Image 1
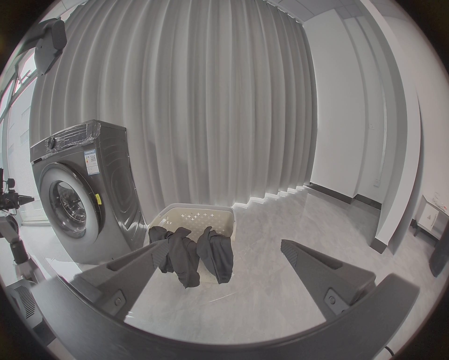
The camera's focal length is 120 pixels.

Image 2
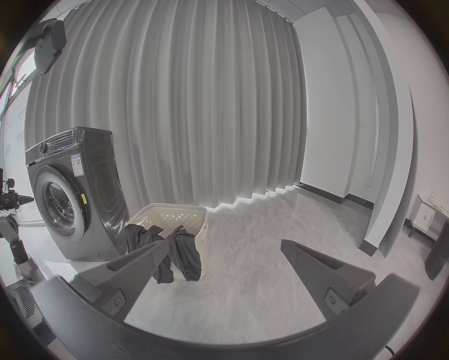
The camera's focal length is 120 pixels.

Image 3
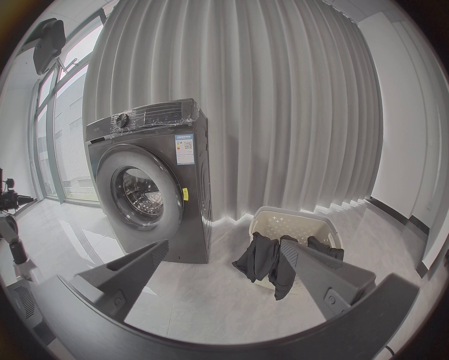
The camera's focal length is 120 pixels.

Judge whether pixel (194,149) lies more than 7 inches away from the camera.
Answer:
yes
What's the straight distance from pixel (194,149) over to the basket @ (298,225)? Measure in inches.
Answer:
25 inches
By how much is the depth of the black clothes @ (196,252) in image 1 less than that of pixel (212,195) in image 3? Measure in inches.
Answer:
22 inches
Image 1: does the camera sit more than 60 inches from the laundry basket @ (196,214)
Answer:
no
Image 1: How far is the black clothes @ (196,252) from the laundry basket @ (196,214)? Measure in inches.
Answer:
12 inches
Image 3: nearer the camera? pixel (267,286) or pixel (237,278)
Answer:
pixel (267,286)
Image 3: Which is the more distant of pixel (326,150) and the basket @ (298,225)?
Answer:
pixel (326,150)
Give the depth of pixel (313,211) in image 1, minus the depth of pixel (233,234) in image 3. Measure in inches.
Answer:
9 inches
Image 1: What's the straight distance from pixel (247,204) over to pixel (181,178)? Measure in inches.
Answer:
30 inches
